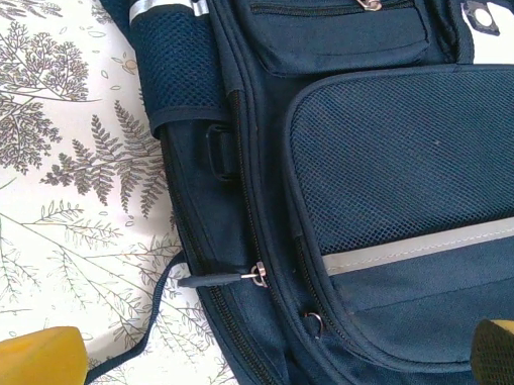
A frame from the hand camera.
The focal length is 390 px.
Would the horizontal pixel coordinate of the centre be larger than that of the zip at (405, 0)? No
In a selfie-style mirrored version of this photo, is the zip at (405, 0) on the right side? No
